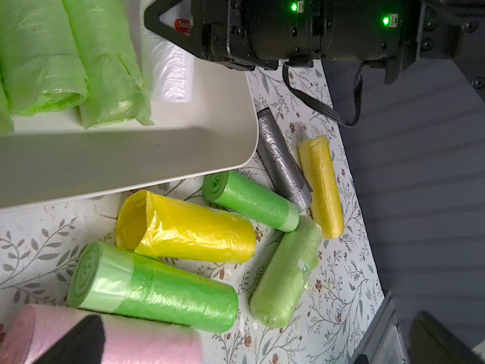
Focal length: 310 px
> The pink roll @ x=151, y=358 — how much sideways and how much up or down to line up?
(1) right 7.2 centimeters; down 13.1 centimeters
(2) left 7.2 centimeters; down 13.1 centimeters
(3) right 7.2 centimeters; up 13.1 centimeters
(4) left 7.2 centimeters; up 13.1 centimeters
2
> how far r the fingers from the yellow roll @ x=164, y=228
(1) 9.1 centimeters
(2) 17.1 centimeters
(3) 4.9 centimeters
2
